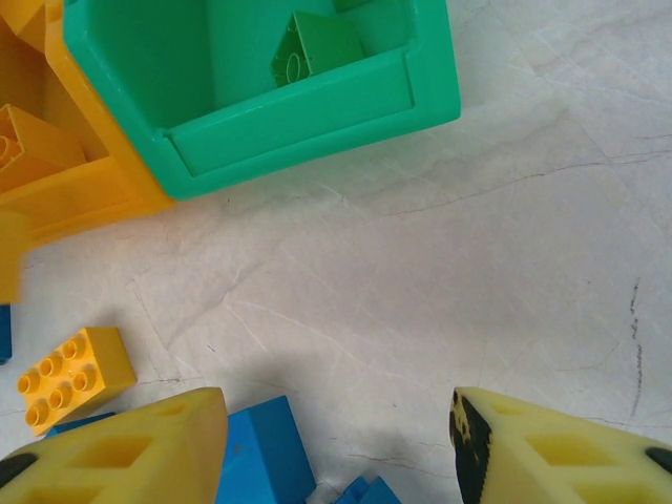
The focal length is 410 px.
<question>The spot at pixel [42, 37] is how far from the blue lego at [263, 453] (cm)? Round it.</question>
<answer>26 cm</answer>
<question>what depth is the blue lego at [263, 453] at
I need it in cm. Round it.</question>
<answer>14 cm</answer>
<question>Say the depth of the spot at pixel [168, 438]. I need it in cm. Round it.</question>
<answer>7 cm</answer>
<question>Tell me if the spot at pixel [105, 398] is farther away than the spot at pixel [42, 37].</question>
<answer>No</answer>
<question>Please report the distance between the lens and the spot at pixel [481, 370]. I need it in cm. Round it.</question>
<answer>15 cm</answer>
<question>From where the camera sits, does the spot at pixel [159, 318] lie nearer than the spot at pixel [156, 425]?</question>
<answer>No</answer>
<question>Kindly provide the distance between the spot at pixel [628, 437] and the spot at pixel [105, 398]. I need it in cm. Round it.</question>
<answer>21 cm</answer>
